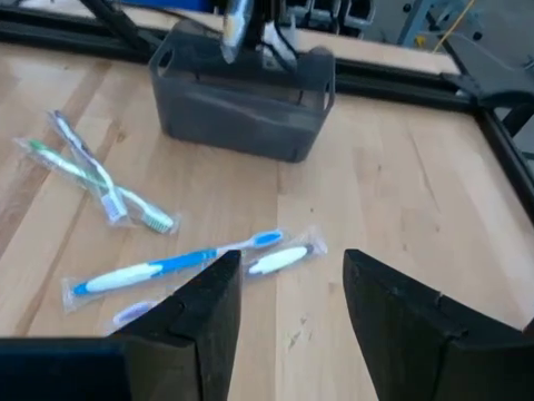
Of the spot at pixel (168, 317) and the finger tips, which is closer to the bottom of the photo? The spot at pixel (168, 317)
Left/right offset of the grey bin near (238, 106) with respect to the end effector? 3.0 centimeters left
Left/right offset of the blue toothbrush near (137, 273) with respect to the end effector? 11.1 centimeters left
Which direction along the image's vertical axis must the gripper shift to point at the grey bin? Up
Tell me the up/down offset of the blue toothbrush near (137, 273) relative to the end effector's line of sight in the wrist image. 10.5 centimeters down
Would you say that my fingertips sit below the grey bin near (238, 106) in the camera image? Yes
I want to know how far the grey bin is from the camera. 37.0 centimeters
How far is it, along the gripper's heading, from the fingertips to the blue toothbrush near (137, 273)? 16.3 centimeters
